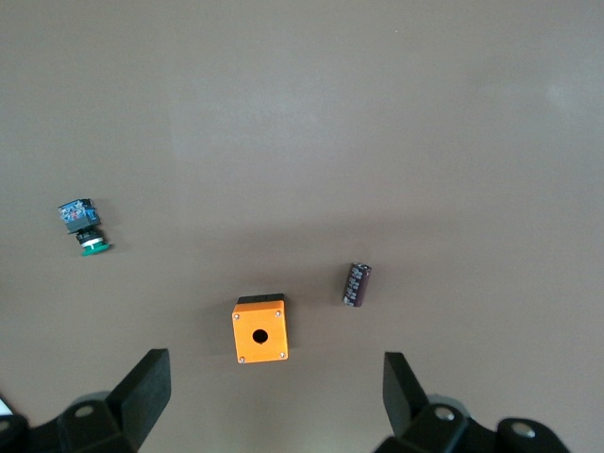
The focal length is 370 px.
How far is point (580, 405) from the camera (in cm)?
61.9
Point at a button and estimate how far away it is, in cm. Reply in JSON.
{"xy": [84, 226], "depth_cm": 51.1}
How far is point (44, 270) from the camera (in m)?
0.552
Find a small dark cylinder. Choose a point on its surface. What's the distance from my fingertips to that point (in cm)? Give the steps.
Where the fingertips would meet: pixel (280, 360), depth ≈ 16.4 cm
Small dark cylinder: pixel (356, 284), depth ≈ 54.5 cm
Ahead = object depth - fingertip depth = 54.5 - 16.4 = 38.1 cm
Right of the fingertips ≈ 8.8 cm
Down from the fingertips ≈ 2.5 cm
Straight-line distance = √(ahead² + right² + down²) = √(38.1² + 8.8² + 2.5²) = 39.2 cm
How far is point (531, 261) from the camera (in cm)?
57.4
